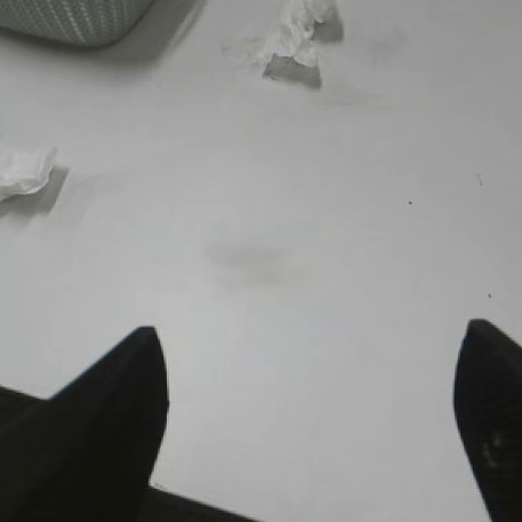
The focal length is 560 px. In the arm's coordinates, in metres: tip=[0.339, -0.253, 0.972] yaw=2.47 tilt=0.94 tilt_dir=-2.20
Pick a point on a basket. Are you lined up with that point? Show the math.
Basket: pixel (71, 22)
Where the gripper would land if lowered vertically: (332, 489)
Offset right in the image ≈ -0.175 m
Offset up in the image ≈ 0.300 m
Image right, in the arm's axes = (cos(yaw), sin(yaw)) = (cos(2.47), sin(2.47)) = (-0.783, 0.622)
Image up, in the arm's axes = (-sin(yaw), cos(yaw)) = (-0.622, -0.783)
Move = offset right * image right + offset up * image up = -0.175 * (-0.783, 0.622) + 0.300 * (-0.622, -0.783) = (-0.050, -0.344) m
New position = tip + move = (0.339, -0.253) + (-0.050, -0.344) = (0.289, -0.597) m
Length of the move = sqrt((-0.050)^2 + (-0.344)^2) = 0.348 m
Lined up (within 0.02 m)? 0.348 >= 0.02, so no
